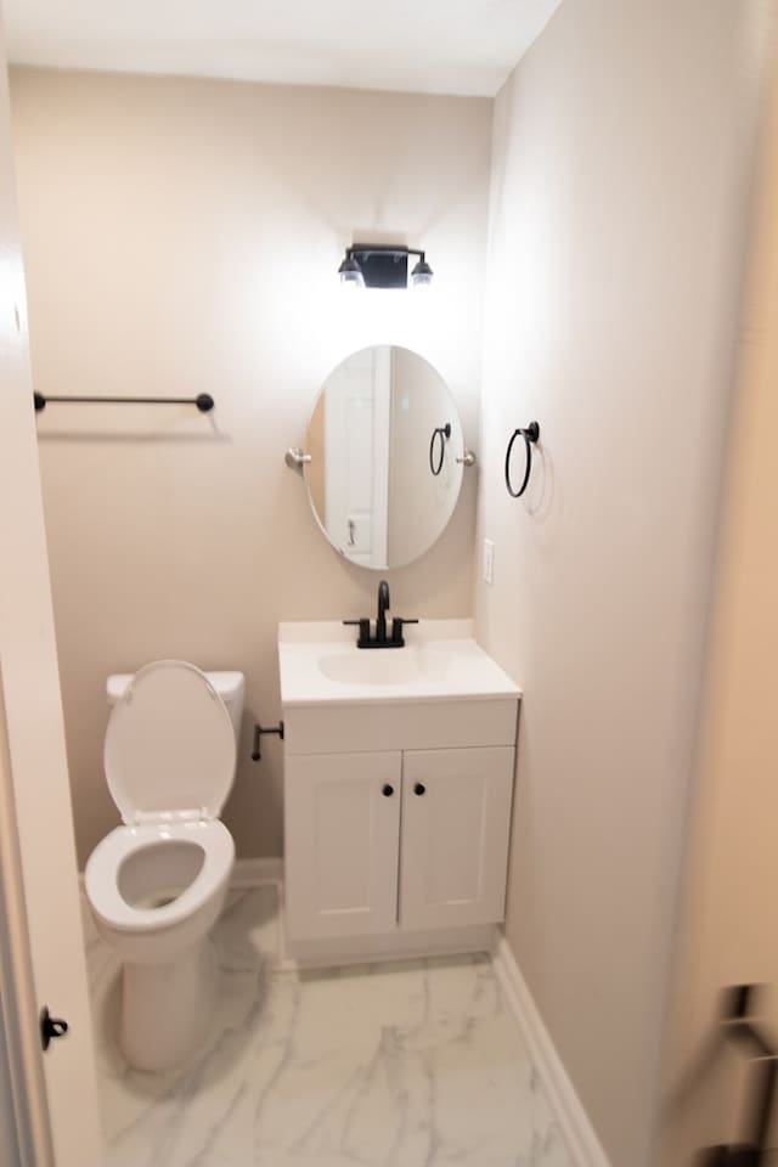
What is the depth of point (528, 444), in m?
1.771
